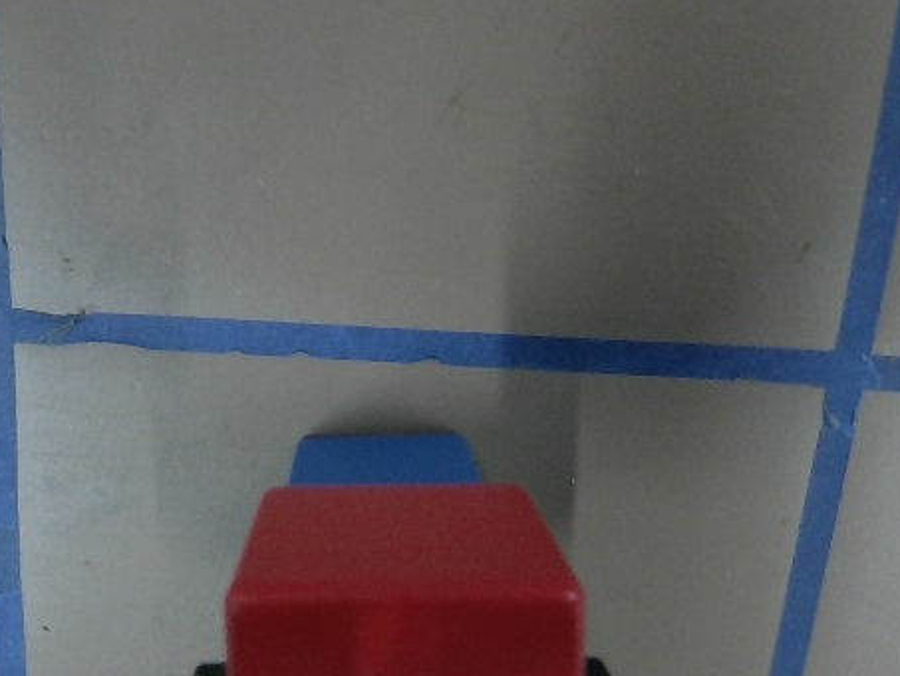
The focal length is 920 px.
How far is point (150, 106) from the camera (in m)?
0.241
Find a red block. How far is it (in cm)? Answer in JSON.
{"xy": [404, 665], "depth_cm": 13.7}
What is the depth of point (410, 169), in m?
0.243
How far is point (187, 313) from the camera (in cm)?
25.5
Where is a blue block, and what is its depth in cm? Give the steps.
Location: (378, 460)
Endpoints: (295, 458), (473, 458)
Size in the image = 473 - 295 = 178 px
Physical size ≈ 4.8 cm
Depth = focal length × physical size / size in the image = 920 × 4.8 / 178 = 24.8 cm
